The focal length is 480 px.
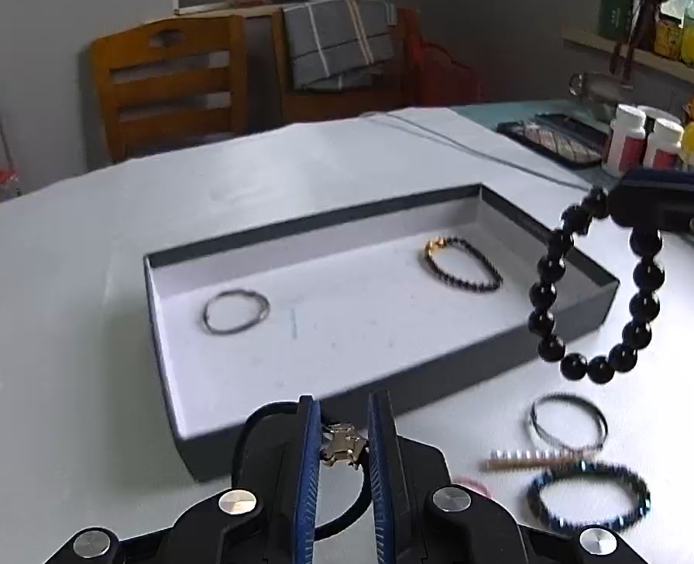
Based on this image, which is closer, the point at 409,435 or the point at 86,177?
the point at 409,435

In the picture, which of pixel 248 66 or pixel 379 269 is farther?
pixel 248 66

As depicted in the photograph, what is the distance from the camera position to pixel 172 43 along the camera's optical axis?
1.086 metres

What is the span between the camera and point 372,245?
396 mm

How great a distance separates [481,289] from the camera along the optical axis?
1.134 feet

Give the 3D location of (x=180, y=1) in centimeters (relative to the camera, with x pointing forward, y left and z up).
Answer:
(114.7, 48.0, 81.2)

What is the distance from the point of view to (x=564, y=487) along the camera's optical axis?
0.705 ft

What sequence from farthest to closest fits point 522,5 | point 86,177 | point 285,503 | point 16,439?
point 522,5 → point 86,177 → point 16,439 → point 285,503

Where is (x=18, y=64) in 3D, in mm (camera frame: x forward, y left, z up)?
(929, 854, 572)

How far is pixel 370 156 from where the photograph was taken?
569 mm

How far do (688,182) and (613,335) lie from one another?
19.6 cm

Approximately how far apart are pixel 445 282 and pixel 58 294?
31.7 cm

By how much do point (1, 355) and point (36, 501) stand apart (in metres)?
0.142

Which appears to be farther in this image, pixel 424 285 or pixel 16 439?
pixel 424 285

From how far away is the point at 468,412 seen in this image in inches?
10.23

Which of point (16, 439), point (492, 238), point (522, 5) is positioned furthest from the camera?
point (522, 5)

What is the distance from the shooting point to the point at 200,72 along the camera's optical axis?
1122 millimetres

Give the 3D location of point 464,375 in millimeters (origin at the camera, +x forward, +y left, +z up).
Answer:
(260, -66, -52)

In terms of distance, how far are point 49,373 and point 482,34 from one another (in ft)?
4.615

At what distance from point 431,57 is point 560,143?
2.479ft

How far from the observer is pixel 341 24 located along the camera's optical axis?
45.17 inches

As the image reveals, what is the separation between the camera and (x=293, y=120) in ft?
4.043

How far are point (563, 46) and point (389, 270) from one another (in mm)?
1038
